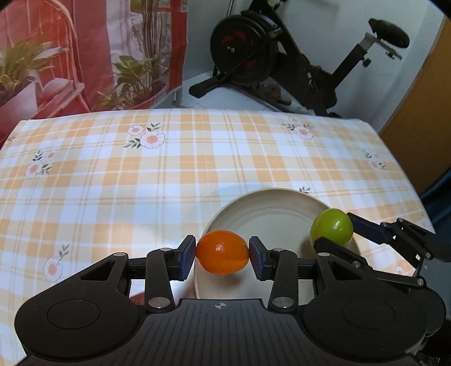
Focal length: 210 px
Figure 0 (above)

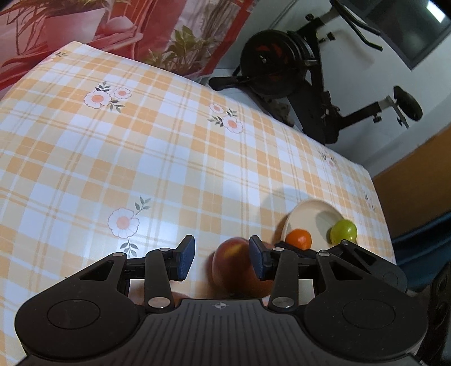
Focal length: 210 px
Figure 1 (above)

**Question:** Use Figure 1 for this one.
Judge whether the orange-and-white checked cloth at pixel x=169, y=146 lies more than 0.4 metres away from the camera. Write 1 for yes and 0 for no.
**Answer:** 0

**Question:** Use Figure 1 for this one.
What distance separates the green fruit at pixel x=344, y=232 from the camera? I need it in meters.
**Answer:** Looks like 0.280 metres.

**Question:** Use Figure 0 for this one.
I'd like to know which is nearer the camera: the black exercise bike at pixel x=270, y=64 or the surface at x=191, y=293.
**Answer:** the surface at x=191, y=293

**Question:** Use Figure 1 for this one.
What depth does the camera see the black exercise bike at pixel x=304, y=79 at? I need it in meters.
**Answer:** Close to 1.054 metres.

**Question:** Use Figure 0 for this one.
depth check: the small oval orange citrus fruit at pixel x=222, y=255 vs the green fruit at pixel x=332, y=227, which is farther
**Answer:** The green fruit.

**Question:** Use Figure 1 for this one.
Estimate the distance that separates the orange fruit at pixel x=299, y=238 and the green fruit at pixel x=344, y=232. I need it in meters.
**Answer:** approx 0.107 metres

